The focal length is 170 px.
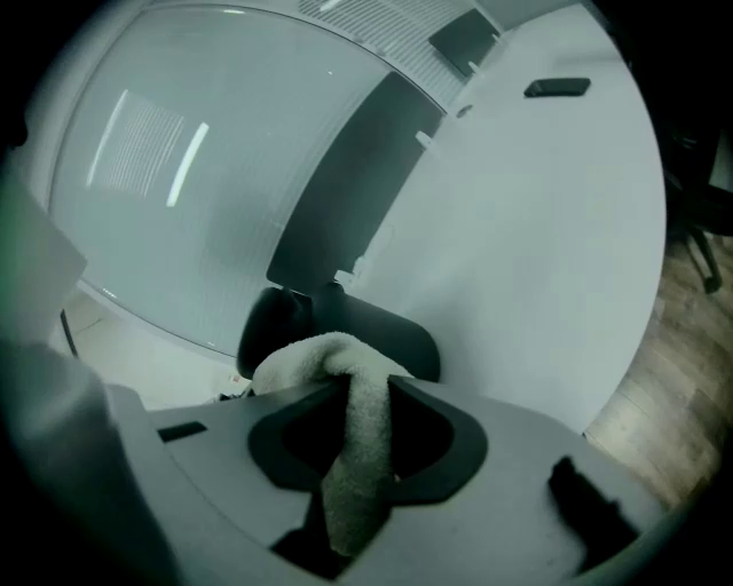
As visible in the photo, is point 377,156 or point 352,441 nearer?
point 352,441

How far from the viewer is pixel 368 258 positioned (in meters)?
0.523

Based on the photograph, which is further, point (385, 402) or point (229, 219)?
point (229, 219)

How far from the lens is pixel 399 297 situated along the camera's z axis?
33.5cm

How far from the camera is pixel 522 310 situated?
0.146m

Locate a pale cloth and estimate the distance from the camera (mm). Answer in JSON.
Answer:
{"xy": [349, 441], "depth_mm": 89}

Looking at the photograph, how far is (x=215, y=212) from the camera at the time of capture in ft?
1.297

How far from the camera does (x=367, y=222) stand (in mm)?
521

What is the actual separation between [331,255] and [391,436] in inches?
19.48

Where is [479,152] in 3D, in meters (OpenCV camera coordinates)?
(0.231, -0.291, 0.267)

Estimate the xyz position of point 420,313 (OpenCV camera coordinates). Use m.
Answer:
(0.084, 0.034, 0.272)

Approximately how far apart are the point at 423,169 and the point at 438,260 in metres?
0.351

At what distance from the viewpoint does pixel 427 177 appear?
1.325 feet

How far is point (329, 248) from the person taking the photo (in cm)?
51.3

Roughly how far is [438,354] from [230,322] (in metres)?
0.680

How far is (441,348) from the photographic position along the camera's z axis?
0.704 feet

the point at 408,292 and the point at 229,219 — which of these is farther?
the point at 229,219

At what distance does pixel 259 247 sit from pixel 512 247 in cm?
61.4
